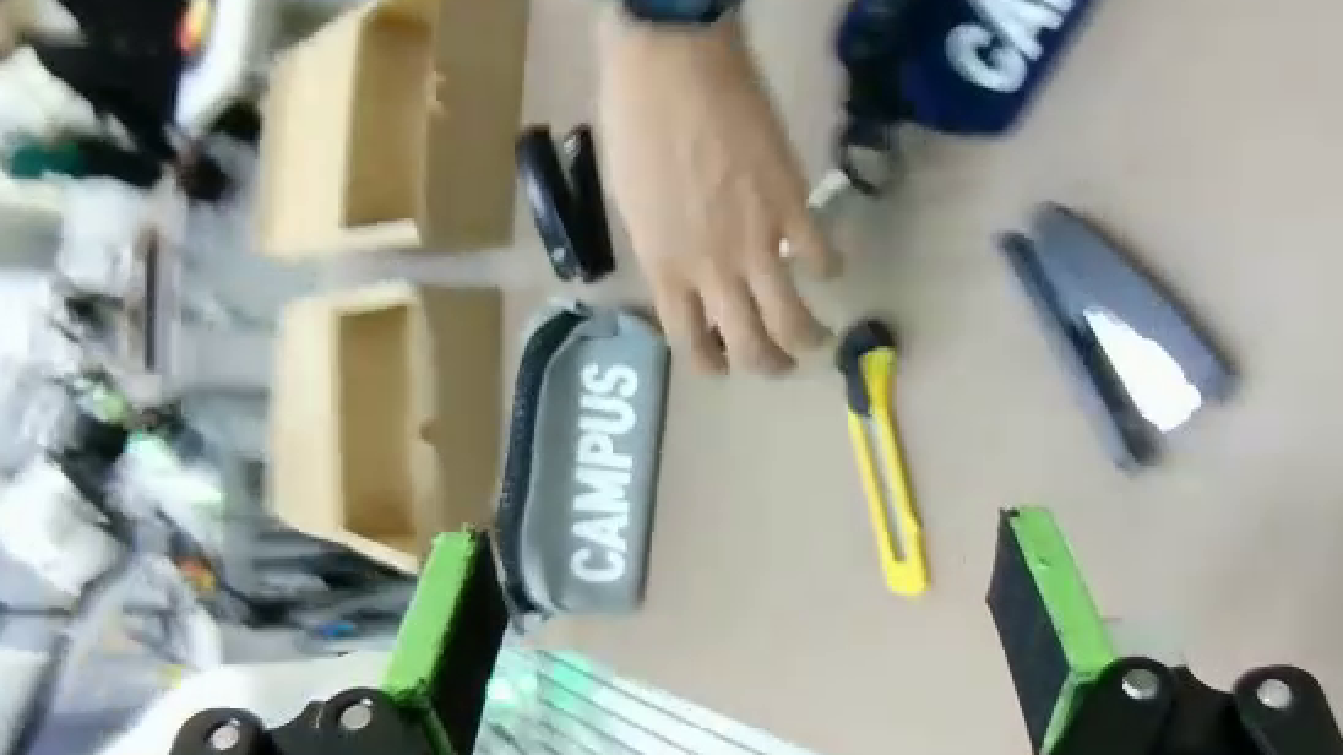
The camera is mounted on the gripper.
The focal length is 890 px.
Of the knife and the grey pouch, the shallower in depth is the knife.
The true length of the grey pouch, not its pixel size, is 20.8 cm.
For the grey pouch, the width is 9.8 cm.
